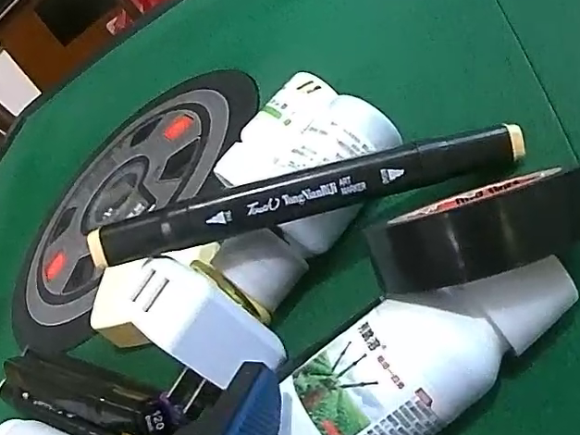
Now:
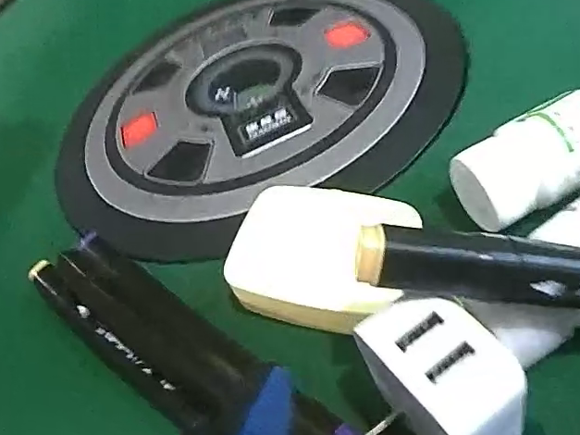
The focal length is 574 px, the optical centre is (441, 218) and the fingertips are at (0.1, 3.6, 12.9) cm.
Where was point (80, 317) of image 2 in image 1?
[27, 401]
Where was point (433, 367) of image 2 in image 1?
[148, 304]
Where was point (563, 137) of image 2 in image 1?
[281, 116]
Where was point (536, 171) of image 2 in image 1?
[265, 151]
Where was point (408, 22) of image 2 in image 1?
[217, 95]
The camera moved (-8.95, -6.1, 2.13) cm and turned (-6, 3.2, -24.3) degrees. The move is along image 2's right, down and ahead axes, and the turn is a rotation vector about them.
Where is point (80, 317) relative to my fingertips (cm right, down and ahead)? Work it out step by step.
Match in image 1: (27, 401)
Lens distortion: too large to triangulate
Estimated depth: about 17.7 cm
Right of the camera: about -13.2 cm
Down from the camera: about 3.6 cm
Offset = (right, down, depth) - fingertips = (-13.2, 3.6, 17.7) - (0.1, 3.6, 12.9) = (-13.3, 0.0, 4.8) cm
Between the fingers? no
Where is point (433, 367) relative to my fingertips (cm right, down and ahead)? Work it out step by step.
Match in image 1: (148, 304)
Lens distortion: too large to triangulate
Estimated depth: about 12.0 cm
Right of the camera = (x - centre x) * depth / focal length = (433 - 441) * 12.0 / 574 = -0.2 cm
Down from the camera = (y - centre y) * depth / focal length = (367 - 218) * 12.0 / 574 = 3.1 cm
Offset = (right, down, depth) - fingertips = (-0.2, 3.1, 12.0) - (0.1, 3.6, 12.9) = (-0.3, -0.5, -0.9) cm
Between the fingers? yes
